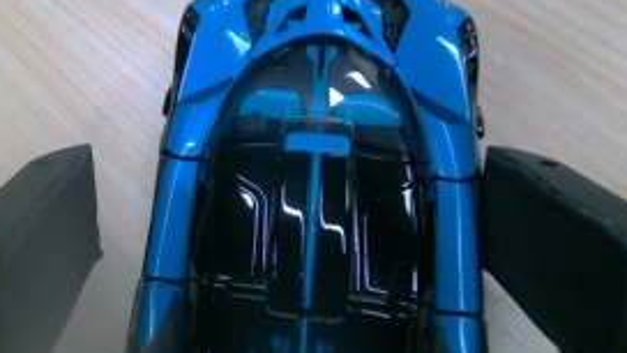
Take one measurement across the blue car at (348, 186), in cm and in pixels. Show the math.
Actual size ≈ 5.5 cm
Endpoints: (157, 186), (476, 186)
Apparent size = 476 - 157 = 319 px
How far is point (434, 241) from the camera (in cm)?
7.9
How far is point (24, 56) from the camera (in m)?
0.15
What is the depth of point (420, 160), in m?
0.08
